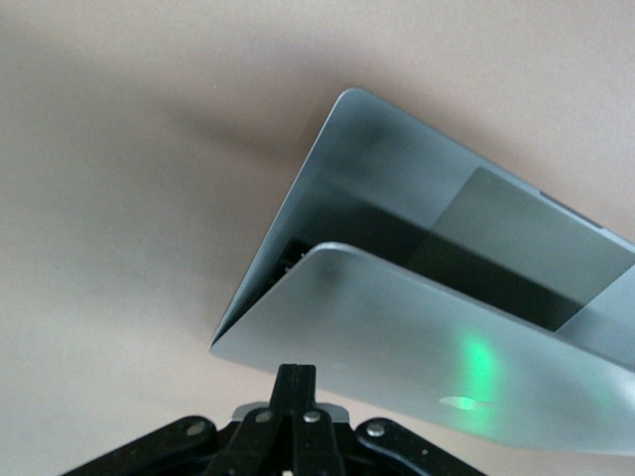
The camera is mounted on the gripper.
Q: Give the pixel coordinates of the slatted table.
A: No slatted table in this image.
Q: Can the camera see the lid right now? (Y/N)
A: Y.
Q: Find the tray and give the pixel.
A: No tray in view.
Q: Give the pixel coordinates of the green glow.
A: (477, 357)
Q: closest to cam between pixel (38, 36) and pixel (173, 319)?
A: pixel (38, 36)
